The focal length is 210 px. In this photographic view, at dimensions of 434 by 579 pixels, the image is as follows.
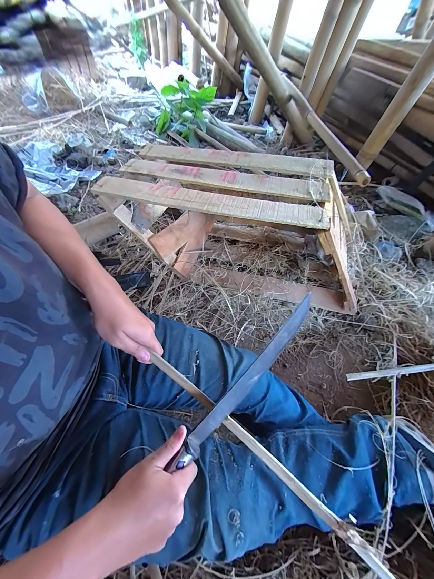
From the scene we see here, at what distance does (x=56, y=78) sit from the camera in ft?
4.72

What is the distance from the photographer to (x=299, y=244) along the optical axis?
843 millimetres

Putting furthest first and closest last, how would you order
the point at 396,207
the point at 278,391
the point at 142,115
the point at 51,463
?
the point at 142,115
the point at 396,207
the point at 278,391
the point at 51,463

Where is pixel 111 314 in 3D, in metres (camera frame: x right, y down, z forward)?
(-0.146, 0.034, 0.291)

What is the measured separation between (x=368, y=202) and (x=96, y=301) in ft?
4.31

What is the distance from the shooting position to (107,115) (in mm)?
1551

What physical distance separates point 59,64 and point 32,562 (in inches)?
94.81

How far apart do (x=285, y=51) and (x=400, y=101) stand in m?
1.11

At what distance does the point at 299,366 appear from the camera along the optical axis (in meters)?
0.67

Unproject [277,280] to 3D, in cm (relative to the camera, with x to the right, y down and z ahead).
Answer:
(21.7, -3.4, 74.6)

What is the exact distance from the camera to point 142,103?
1.65 metres

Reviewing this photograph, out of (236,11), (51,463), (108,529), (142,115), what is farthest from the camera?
(142,115)

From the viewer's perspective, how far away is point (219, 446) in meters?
0.36

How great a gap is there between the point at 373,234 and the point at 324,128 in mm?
463

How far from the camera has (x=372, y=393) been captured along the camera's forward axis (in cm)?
63.3

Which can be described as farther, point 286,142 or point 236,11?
point 286,142

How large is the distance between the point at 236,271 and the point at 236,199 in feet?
0.98

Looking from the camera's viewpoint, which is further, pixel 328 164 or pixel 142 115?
pixel 142 115

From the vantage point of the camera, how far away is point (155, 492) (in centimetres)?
23.5

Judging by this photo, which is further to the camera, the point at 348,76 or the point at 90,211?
the point at 348,76

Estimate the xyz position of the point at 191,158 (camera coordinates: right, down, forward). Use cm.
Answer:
(-8.1, -41.3, 66.1)

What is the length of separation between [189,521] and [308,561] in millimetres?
302

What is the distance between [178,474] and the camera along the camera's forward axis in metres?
0.26
